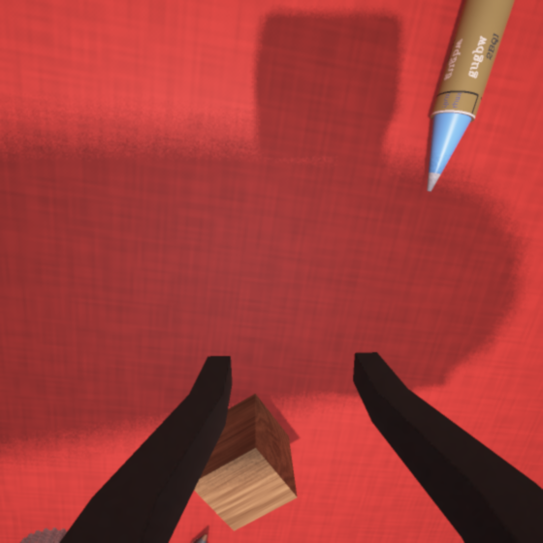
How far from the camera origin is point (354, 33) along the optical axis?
108 mm

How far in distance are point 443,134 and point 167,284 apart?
0.123 m

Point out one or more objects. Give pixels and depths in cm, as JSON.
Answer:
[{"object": "cube", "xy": [248, 466], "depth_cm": 11.9}]

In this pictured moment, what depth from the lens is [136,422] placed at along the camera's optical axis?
0.149m

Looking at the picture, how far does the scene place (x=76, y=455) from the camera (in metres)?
0.152

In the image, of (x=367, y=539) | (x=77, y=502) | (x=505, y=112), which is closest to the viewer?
(x=505, y=112)

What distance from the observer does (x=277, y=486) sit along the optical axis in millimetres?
123

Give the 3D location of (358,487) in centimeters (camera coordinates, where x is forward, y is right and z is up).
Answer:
(16.9, 4.9, -12.1)

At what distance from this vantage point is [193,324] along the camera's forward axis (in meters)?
0.136

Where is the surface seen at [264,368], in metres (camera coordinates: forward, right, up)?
(0.144, -0.004, -0.047)

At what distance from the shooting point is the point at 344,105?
0.376ft

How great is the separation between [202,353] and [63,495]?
0.370 ft

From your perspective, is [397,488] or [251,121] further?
[397,488]

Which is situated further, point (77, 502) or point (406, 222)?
point (77, 502)

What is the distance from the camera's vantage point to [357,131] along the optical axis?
11.7 centimetres

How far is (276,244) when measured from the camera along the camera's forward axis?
128 mm

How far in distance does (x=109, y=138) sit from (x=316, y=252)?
3.65 inches

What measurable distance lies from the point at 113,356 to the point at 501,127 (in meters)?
0.192
